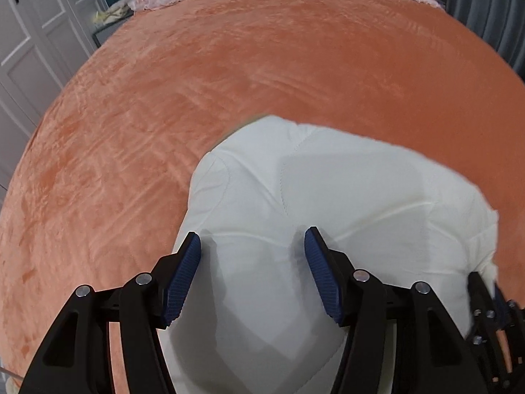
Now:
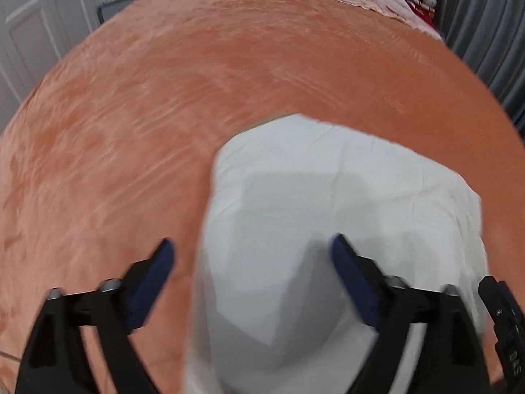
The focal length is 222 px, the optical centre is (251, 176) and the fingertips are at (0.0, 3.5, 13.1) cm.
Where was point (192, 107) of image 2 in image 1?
[169, 131]
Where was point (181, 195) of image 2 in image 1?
[159, 225]
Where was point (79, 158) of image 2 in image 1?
[75, 193]
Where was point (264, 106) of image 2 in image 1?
[240, 118]
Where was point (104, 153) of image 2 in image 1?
[95, 187]
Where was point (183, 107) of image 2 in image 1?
[161, 132]
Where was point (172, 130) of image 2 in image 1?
[150, 158]
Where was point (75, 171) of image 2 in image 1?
[73, 207]
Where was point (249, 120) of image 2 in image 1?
[222, 136]
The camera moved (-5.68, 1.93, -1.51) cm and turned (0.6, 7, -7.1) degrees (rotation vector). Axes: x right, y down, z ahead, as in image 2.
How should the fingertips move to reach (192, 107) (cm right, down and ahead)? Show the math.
Same point in image 1: (169, 131)
Lens distortion: small
Corrected for the turn = (169, 131) rotated by (-0.6, -7, 7.1) degrees = (143, 119)
Shift in x = 143 − 192 = -49 px
Pixels from centre = 143 − 251 = -108 px
Depth = (focal length × move right − pixels from centre × move ahead) / shift = (222 × (-5.68) − (-108) × (-1.51)) / (-49) = (-1260.96 − 163.08) / (-49) = -1424.04 / (-49) = 29.1 cm
Right of the camera ≈ -8.2 cm
Down from the camera ≈ -9.6 cm
From the fingertips = (right, down, depth) − fingertips = (-8.2, -9.6, 29.1) − (0.0, 3.5, 13.1) = (-8.2, -13.1, 16.0) cm
Between the fingers? no
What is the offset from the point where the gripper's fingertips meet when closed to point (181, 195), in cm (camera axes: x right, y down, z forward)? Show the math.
Same point in image 1: (159, 225)
Lens distortion: too large to triangulate
Estimated depth ≈ 21.6 cm
Right of the camera ≈ -7.0 cm
Down from the camera ≈ 1.9 cm
From the fingertips = (right, down, depth) − fingertips = (-7.0, 1.9, 21.6) − (0.0, 3.5, 13.1) = (-7.0, -1.6, 8.5) cm
Between the fingers? no
